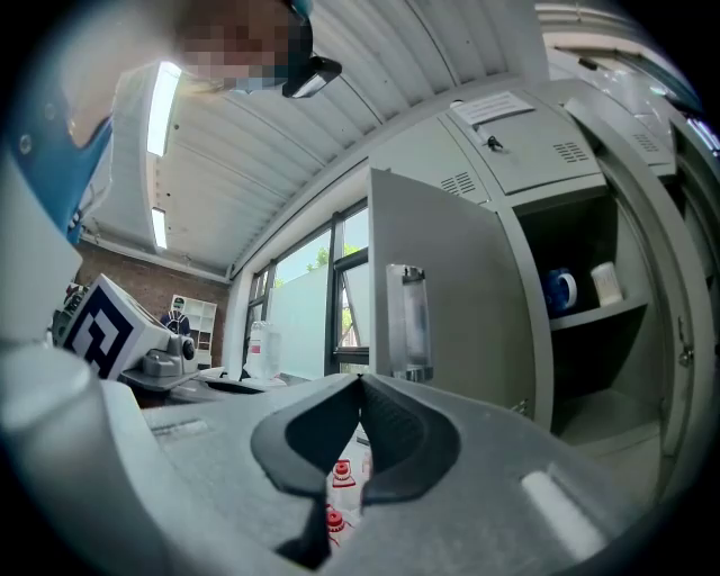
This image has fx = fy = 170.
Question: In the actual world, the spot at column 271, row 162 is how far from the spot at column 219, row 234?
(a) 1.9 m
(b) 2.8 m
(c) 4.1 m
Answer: (a)

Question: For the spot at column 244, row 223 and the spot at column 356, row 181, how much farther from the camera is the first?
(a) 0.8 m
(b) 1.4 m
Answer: (a)

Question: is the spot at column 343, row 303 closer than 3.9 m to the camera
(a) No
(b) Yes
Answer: (b)

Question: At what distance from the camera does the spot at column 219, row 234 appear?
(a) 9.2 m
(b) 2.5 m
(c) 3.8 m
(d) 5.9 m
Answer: (b)

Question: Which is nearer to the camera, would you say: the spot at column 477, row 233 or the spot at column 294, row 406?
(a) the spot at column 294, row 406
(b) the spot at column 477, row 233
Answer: (a)

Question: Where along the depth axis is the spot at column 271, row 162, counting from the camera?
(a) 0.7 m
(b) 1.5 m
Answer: (b)

